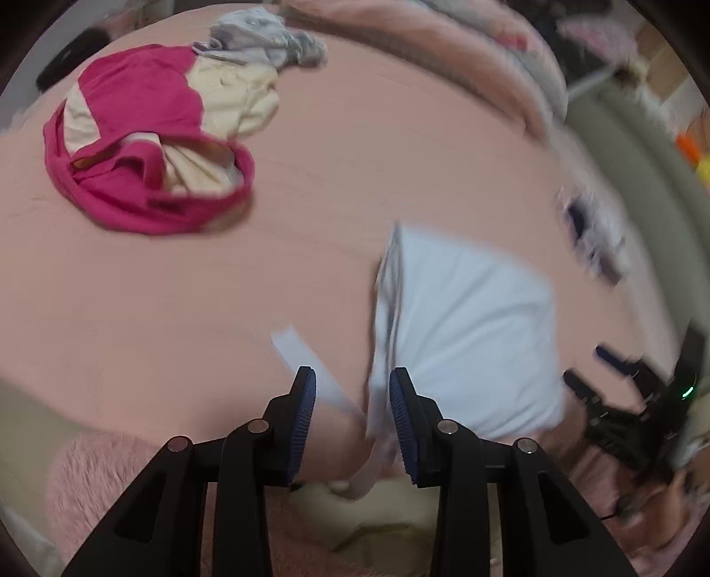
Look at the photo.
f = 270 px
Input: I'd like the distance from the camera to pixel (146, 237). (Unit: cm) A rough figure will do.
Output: Roughly 15 cm.
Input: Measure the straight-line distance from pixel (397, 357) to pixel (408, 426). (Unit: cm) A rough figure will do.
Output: approx 6 cm
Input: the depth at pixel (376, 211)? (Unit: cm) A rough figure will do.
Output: 23 cm or so.
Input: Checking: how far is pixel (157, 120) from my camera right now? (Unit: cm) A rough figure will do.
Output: The camera is 14 cm from pixel (157, 120).
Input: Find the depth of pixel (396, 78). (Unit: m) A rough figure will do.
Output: Roughly 0.40 m from the viewpoint.
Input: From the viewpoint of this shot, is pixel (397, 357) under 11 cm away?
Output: nope
